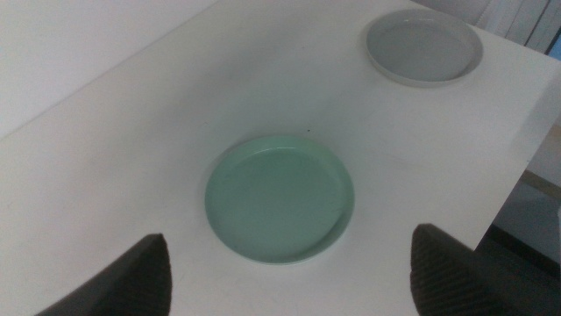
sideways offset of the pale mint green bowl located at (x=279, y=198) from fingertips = Left 0.5 cm
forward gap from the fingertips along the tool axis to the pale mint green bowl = 36.3 cm
